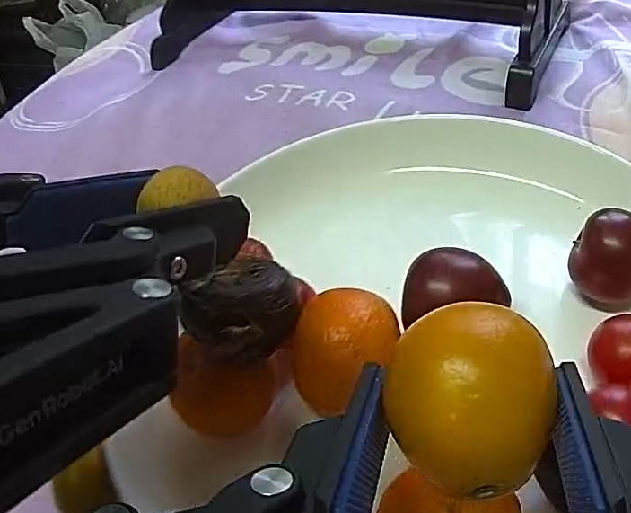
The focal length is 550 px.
Q: Compute the depth of the spot at (265, 112) in camera coordinates. (Unit: m)
A: About 0.370 m.
Q: Find which of the spot at (134, 70) and the spot at (525, 182) lies farther from the camera.
A: The spot at (134, 70).
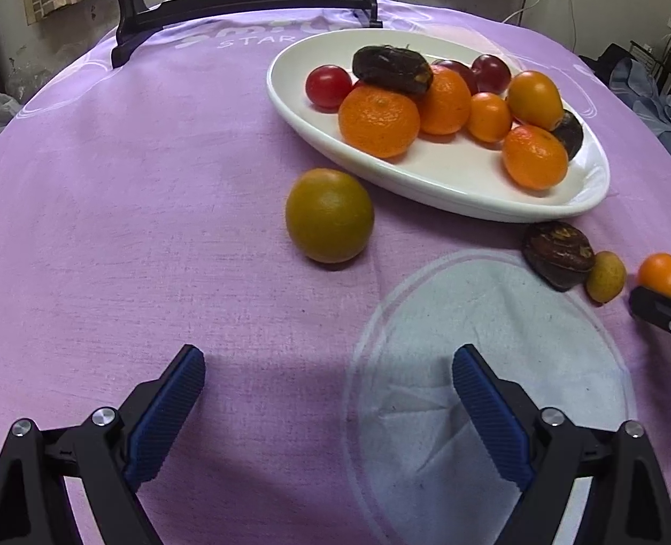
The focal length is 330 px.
Q: Compute the depth of the spot at (545, 405) in camera coordinates. (Unit: m)
A: About 0.114 m.
Q: Find which of the spot at (219, 88) and the spot at (468, 39) lies farther from the camera.
A: The spot at (468, 39).
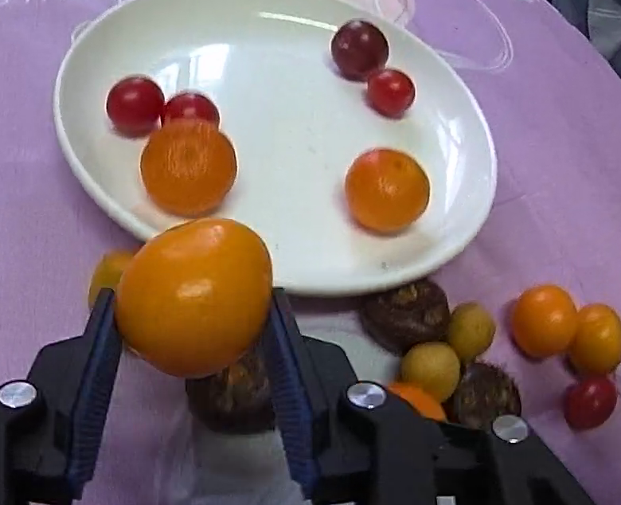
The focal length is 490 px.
Q: Compute the depth of the spot at (146, 93) in camera coordinates. (Unit: m)
A: About 0.231 m.
Q: Find which of the spot at (174, 292) and the spot at (271, 16) lies farther from the camera.
A: The spot at (271, 16).
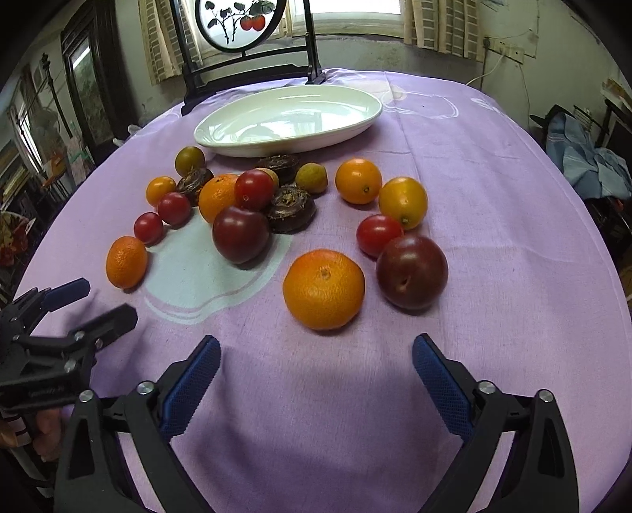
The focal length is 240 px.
Q: Compute the depth of the spot at (261, 86) in camera coordinates. (Unit: m)
A: About 0.482 m.
Q: Find which of the spot at (141, 171) and the spot at (429, 330) lies farther from the camera.
A: The spot at (141, 171).
